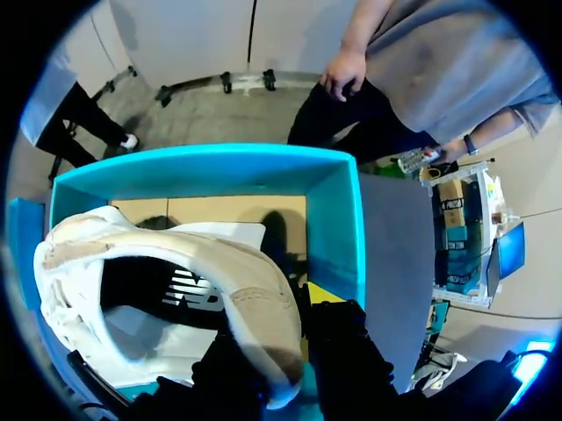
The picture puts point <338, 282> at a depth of 17.1 centimeters.
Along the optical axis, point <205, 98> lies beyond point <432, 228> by 71.2 centimeters.
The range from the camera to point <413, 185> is 34.3 centimeters.
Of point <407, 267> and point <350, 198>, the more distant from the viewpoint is point <407, 267>.
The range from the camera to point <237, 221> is 25.3 centimeters.
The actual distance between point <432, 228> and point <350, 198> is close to 34.2 centimeters.
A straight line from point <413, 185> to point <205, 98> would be 140.8 centimeters long.
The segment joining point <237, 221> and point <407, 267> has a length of 33.0 centimeters.
